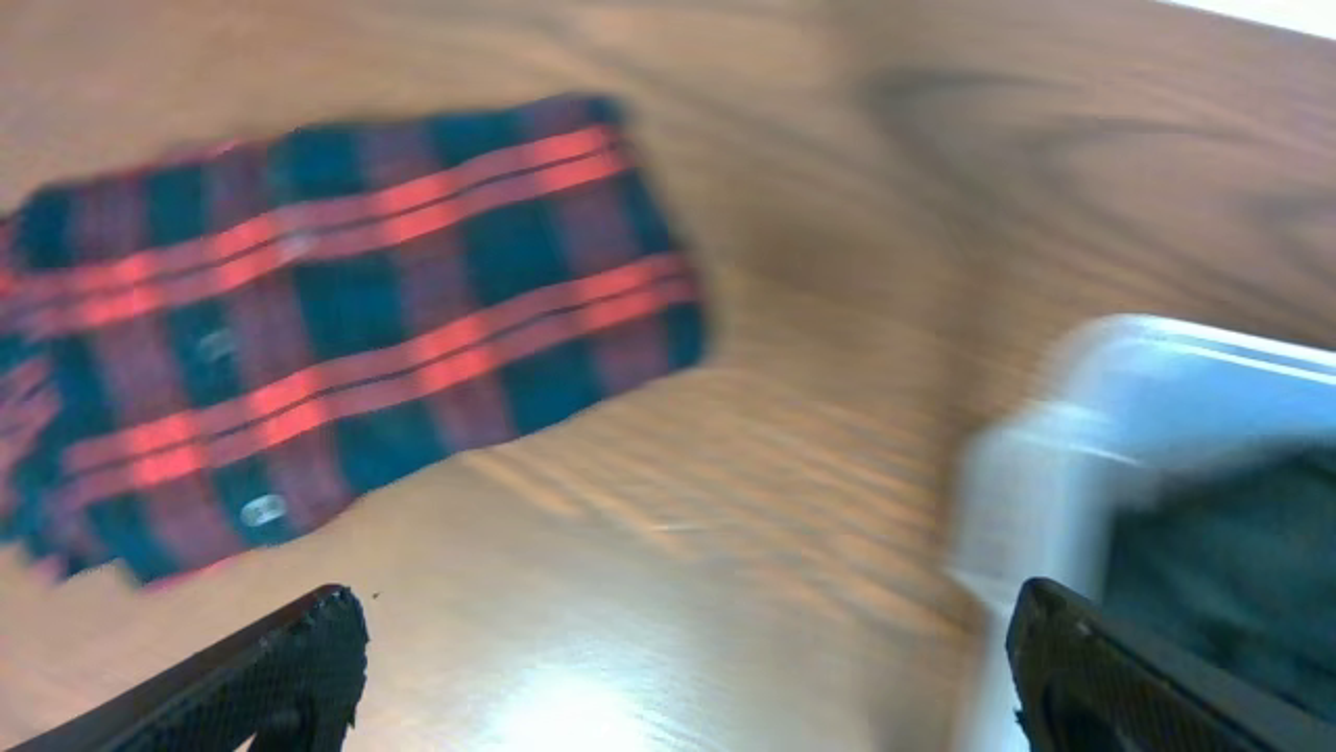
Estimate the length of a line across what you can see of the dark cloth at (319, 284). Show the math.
Physical size ≈ 18.1 cm
Endpoints: (284, 137), (368, 489)
Size in pixels = √((368 − 284)² + (489 − 137)²) = 362 px
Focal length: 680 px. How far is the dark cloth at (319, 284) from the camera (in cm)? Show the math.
Distance from the camera = focal length × physical size ÷ size in pixels = 680 × 18.1 ÷ 362 = 34.0 cm
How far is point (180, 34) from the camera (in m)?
0.396
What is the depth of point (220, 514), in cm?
31.0
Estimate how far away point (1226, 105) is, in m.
0.336
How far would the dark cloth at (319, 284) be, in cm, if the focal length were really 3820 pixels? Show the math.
Distance from the camera = focal length × physical size ÷ size in pixels = 3820 × 18.1 ÷ 362 = 191.0 cm
